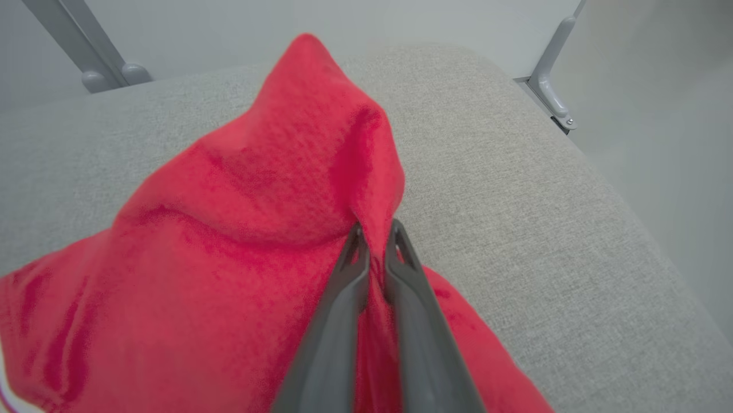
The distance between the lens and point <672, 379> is 16.4 centimeters.
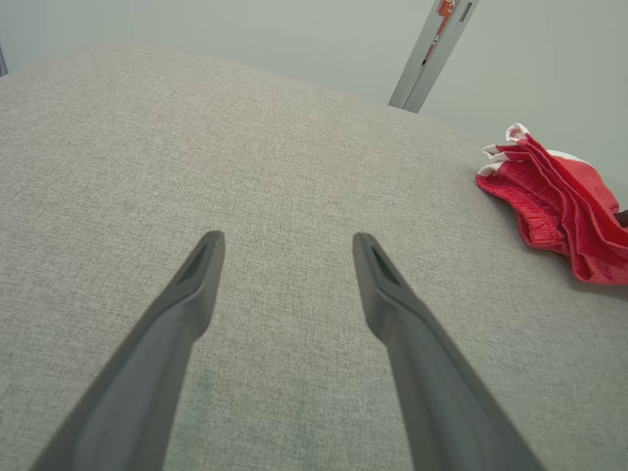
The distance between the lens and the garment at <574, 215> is 25.4 centimeters.
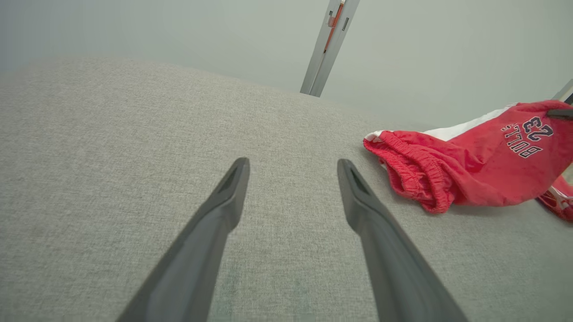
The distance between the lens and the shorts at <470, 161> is 28.7 centimeters.
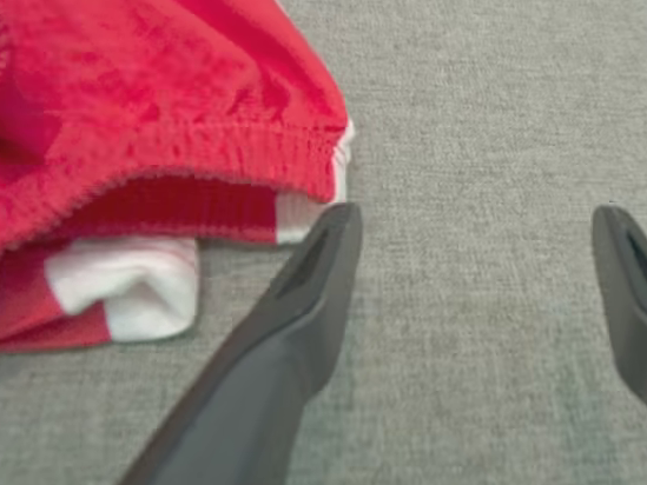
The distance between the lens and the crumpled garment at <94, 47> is 13.8 centimeters.
